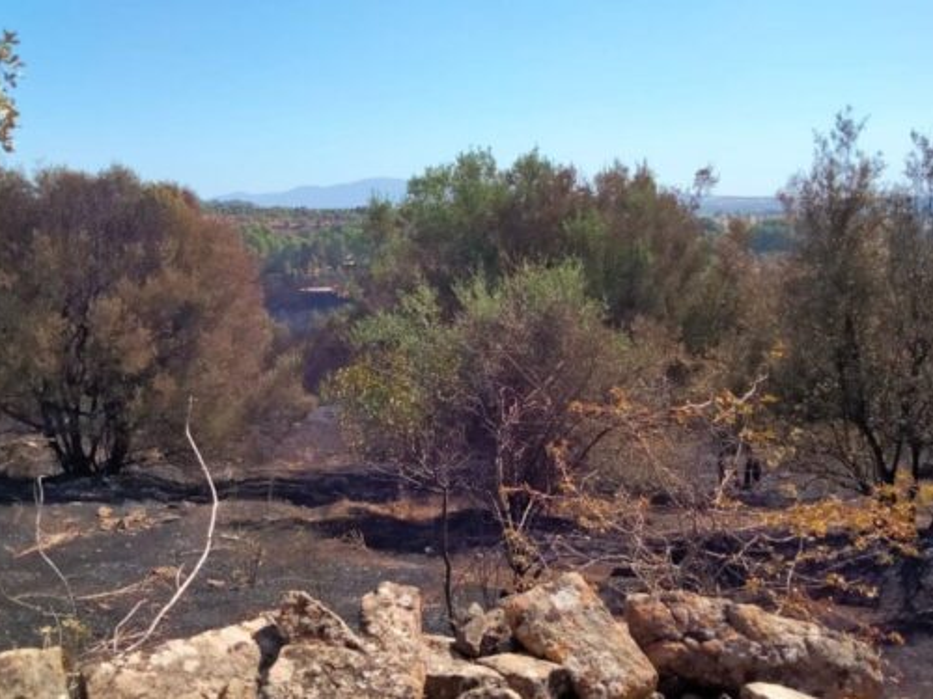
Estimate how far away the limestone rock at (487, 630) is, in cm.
432.0
